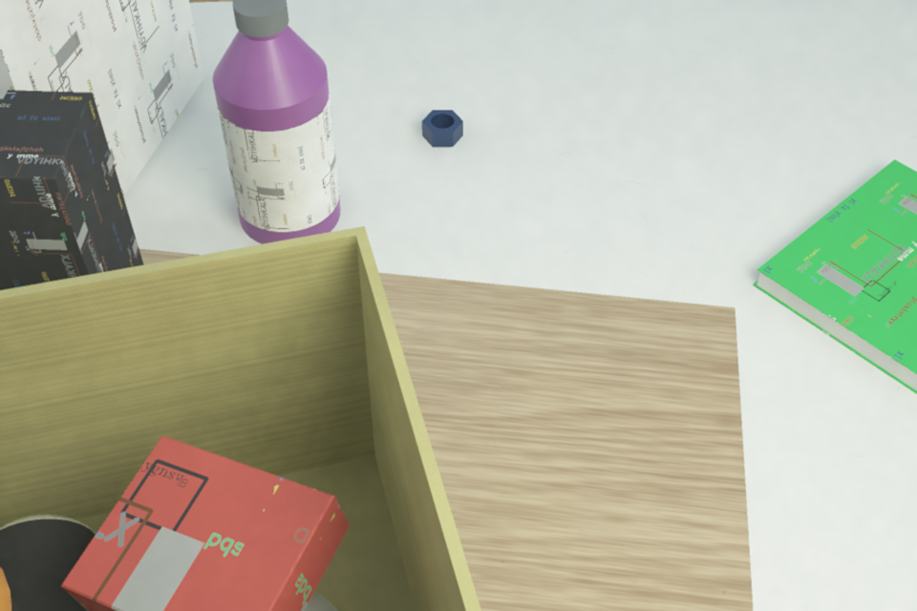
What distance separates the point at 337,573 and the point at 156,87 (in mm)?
381

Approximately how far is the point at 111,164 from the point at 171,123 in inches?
8.86

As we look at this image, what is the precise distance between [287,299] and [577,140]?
354 millimetres

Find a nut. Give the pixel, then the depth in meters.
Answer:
(442, 128), 0.783 meters

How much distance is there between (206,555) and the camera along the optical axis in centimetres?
43.0

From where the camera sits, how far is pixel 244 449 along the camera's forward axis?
21.80 inches

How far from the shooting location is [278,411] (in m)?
0.539

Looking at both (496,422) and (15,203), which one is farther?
(496,422)

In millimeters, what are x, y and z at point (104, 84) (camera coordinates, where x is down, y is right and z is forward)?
(-139, -222, 677)

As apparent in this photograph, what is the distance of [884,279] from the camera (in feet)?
2.184

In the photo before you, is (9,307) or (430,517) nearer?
(430,517)

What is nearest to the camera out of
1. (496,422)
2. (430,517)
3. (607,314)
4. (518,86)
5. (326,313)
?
(430,517)

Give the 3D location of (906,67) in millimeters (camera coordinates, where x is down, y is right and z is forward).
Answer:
(-185, 349, 839)

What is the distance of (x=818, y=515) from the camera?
0.570 metres

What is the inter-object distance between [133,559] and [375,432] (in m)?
0.155

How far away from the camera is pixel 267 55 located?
1.999ft

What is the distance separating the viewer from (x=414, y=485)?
16.86 inches

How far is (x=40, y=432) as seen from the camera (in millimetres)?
504
